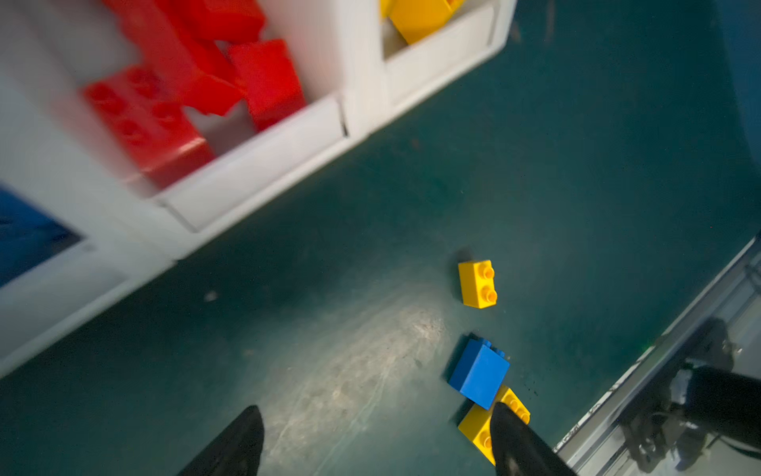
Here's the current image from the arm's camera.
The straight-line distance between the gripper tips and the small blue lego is 136 mm.
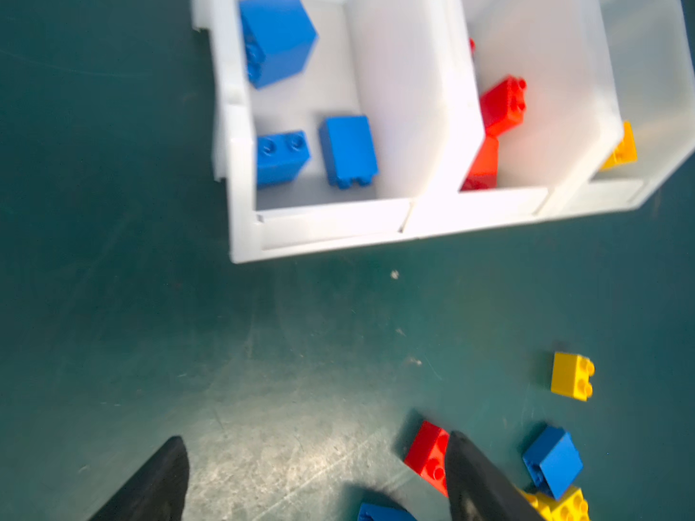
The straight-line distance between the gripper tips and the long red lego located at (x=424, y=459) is 157 mm.
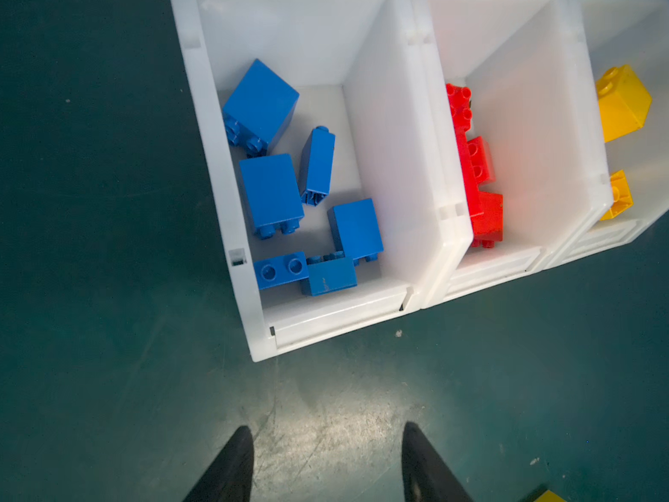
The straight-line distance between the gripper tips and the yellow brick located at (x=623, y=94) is 318 mm.
